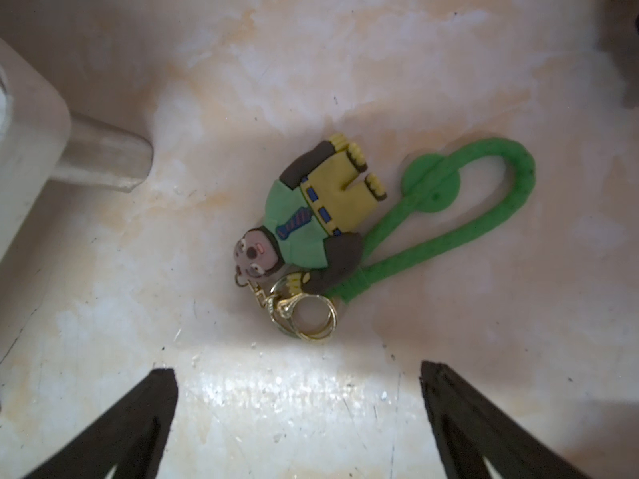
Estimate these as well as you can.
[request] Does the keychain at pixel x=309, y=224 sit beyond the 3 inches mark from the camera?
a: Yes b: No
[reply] a: Yes
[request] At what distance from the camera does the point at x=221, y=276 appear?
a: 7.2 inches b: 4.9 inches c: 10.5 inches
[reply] b: 4.9 inches
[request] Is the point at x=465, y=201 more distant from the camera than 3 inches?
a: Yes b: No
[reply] a: Yes
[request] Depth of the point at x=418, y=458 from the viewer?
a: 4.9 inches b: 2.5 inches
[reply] a: 4.9 inches
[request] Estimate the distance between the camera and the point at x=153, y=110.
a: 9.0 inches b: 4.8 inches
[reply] b: 4.8 inches
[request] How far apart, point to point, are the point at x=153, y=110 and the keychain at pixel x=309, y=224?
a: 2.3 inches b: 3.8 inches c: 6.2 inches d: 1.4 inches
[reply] b: 3.8 inches
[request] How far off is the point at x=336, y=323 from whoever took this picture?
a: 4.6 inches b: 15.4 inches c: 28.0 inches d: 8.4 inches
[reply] a: 4.6 inches
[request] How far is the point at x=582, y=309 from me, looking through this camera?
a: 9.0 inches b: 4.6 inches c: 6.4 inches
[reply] b: 4.6 inches
